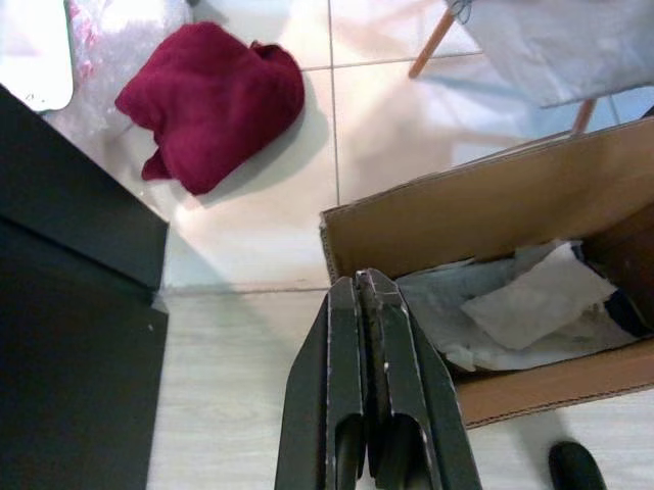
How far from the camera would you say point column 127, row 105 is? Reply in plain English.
In camera coordinates, point column 127, row 105 has a depth of 736 mm.
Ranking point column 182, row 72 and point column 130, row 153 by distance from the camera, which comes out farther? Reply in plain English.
Between point column 182, row 72 and point column 130, row 153, the object deeper in the scene is point column 130, row 153.
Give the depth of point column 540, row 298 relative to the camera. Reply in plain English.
Point column 540, row 298 lies at roughly 565 mm from the camera.
